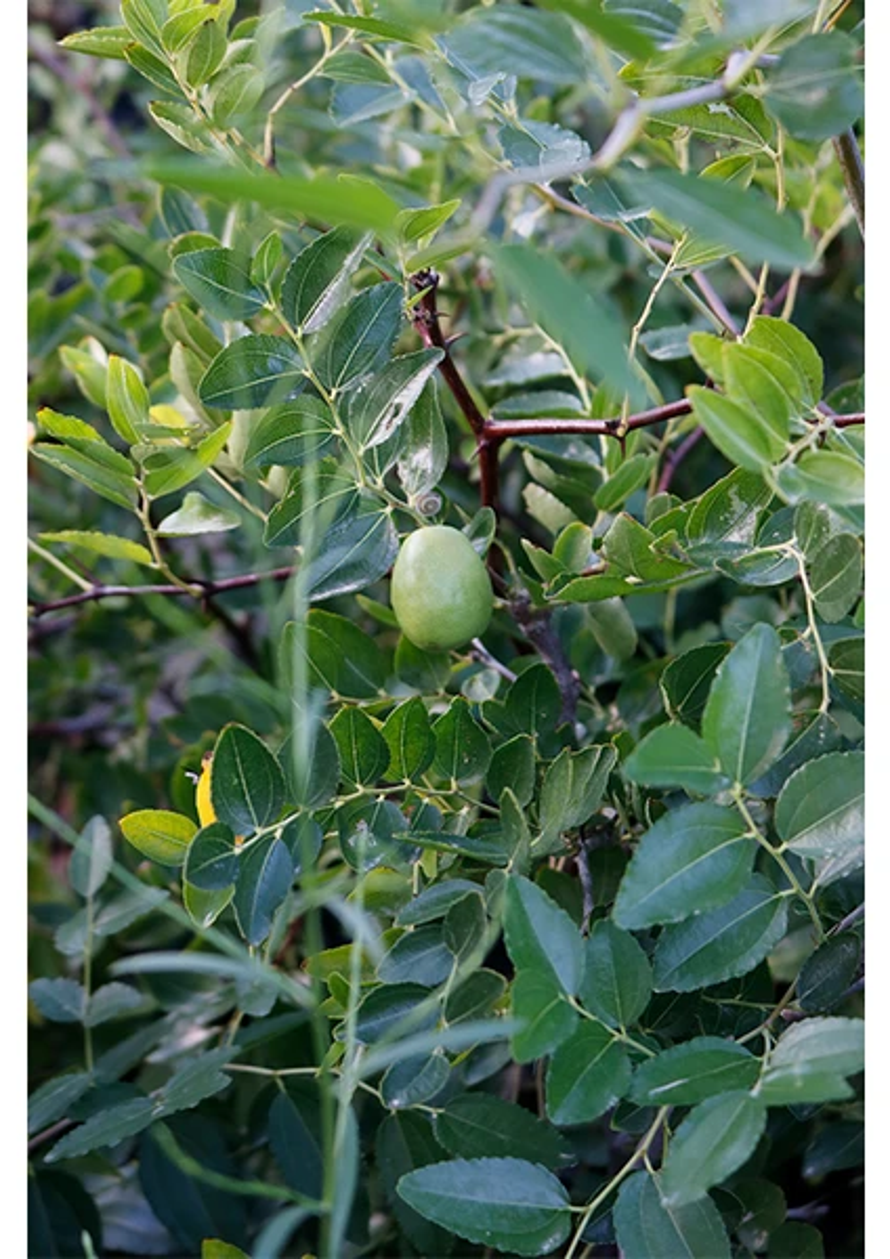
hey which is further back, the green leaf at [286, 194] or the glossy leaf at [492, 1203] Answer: the glossy leaf
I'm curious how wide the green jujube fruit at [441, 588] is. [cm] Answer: 2.4 centimeters
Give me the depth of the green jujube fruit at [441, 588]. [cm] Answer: 48.4 centimeters
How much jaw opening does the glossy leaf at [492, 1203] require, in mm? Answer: 18 millimeters
